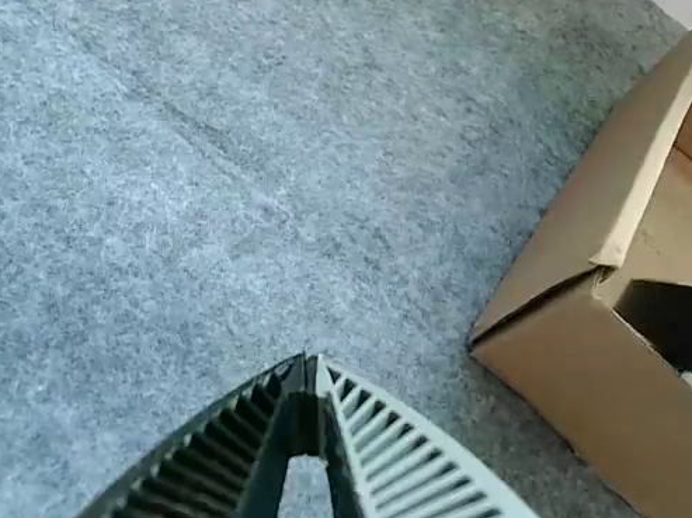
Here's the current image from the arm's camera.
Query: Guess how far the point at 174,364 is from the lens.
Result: 16.3cm
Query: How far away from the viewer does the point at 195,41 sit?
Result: 20.9cm
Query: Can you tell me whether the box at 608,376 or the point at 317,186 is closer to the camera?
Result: the box at 608,376
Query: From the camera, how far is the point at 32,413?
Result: 14.5cm
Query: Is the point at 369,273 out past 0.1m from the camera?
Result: yes
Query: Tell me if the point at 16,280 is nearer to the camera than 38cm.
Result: yes
